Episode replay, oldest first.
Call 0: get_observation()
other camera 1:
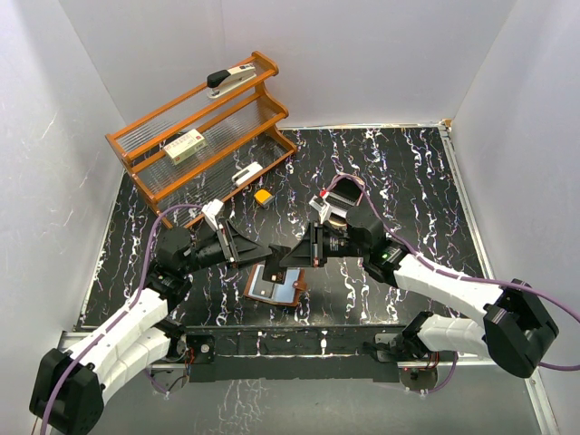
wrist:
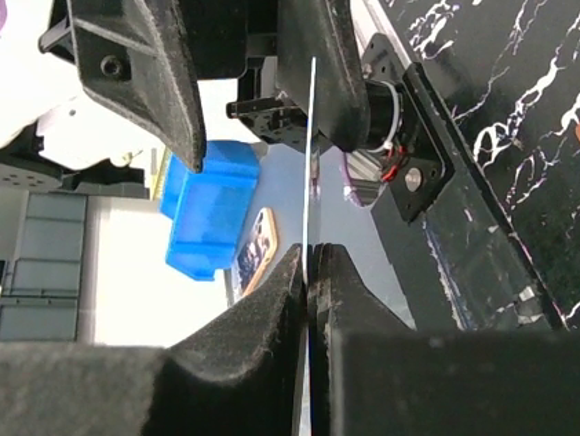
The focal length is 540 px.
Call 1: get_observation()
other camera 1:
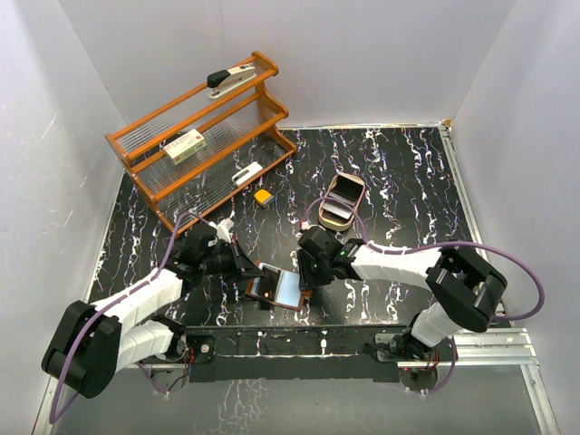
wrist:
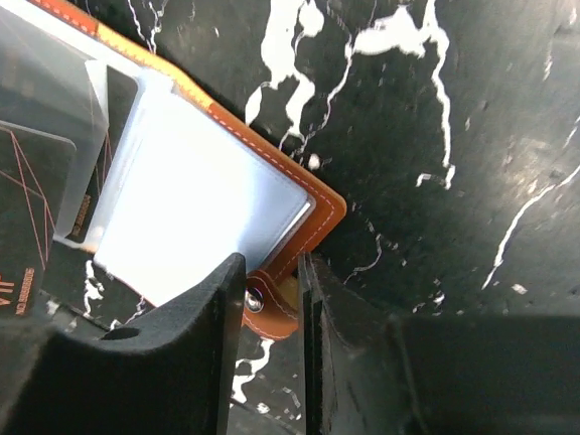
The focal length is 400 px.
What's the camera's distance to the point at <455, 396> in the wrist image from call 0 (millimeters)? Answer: It's roughly 32 mm from the lens.
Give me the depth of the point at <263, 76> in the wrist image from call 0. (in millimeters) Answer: The depth is 408 mm.
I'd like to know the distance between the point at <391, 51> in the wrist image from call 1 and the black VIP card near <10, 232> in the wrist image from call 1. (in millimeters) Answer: Straight line: 134 mm.
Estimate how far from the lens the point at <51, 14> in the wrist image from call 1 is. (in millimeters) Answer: Roughly 119 mm.
